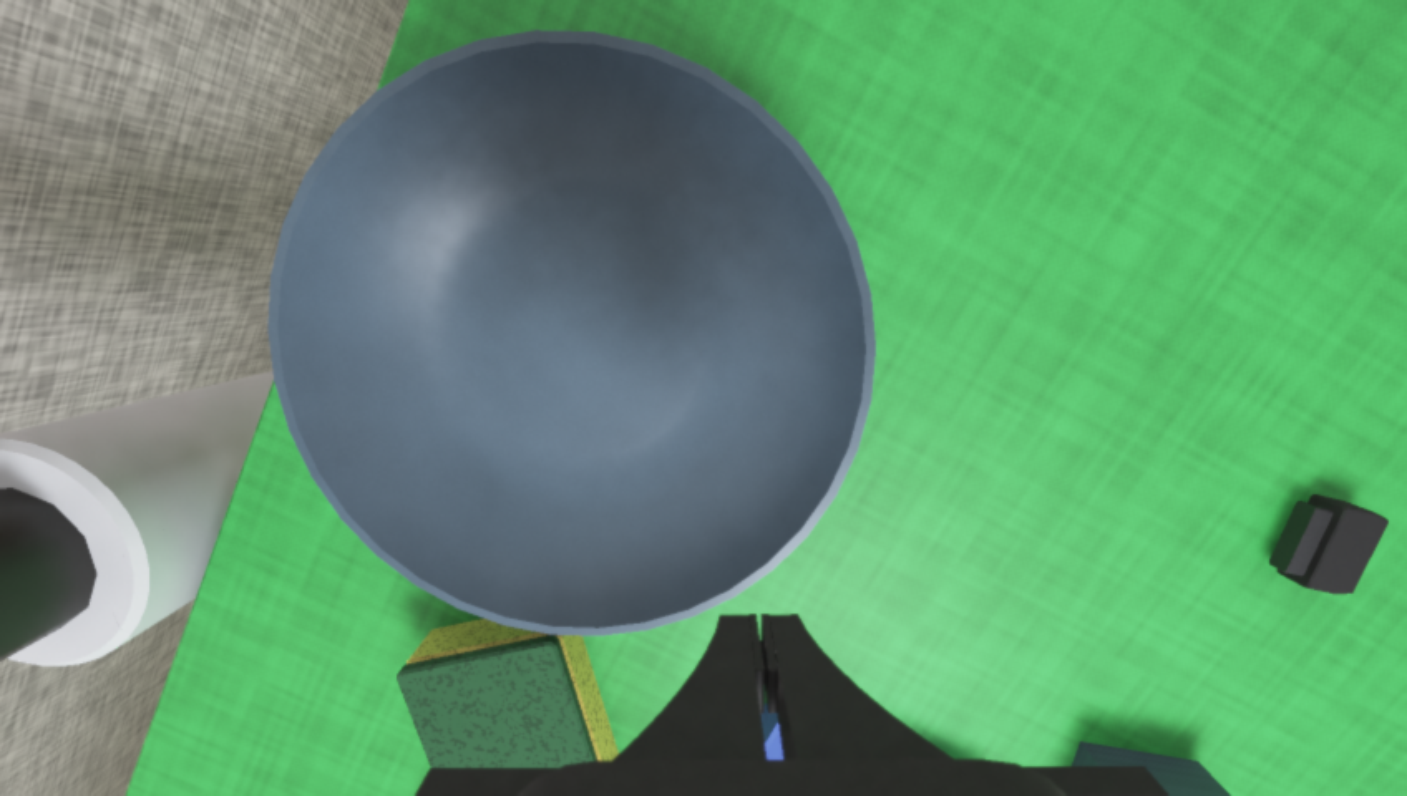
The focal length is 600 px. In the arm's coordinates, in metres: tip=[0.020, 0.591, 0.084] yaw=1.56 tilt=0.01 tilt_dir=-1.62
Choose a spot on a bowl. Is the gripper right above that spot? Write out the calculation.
Bowl: at (571, 332)
Spot straight below the gripper: (744, 514)
Gap right in the image ≈ -0.060 m
Gap up in the image ≈ 0.061 m
Image right, in the arm's axes = (cos(yaw), sin(yaw)) = (cos(1.56), sin(1.56)) = (0.011, 1.000)
Image up, in the arm's axes = (-sin(yaw), cos(yaw)) = (-1.000, 0.011)
Move = gap right × image right + gap up × image up = -0.060 × (0.011, 1.000) + 0.061 × (-1.000, 0.011) = (-0.062, -0.059) m
Goal = tip + move = (0.020, 0.591) + (-0.062, -0.059) = (-0.042, 0.532) m
Length of the move = √((-0.062)² + (-0.059)²) = 0.086 m
Lined up (within 0.02 m)? 0.086 ≥ 0.02, so no
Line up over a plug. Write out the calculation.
Plug: at (1328, 544)
Spot straight below the gripper: (744, 514)
Gap right in the image ≈ 0.207 m
Gap up in the image ≈ -0.016 m
Image right, in the arm's axes = (cos(yaw), sin(yaw)) = (cos(1.56), sin(1.56)) = (0.011, 1.000)
Image up, in the arm's axes = (-sin(yaw), cos(yaw)) = (-1.000, 0.011)
Move = gap right × image right + gap up × image up = 0.207 × (0.011, 1.000) + (-0.016) × (-1.000, 0.011) = (0.018, 0.207) m
Goal = tip + move = (0.020, 0.591) + (0.018, 0.207) = (0.038, 0.798) m
Length of the move = √(0.018² + 0.207²) = 0.208 m
Lined up before moving (within 0.02 m)? 0.208 ≥ 0.02, so no
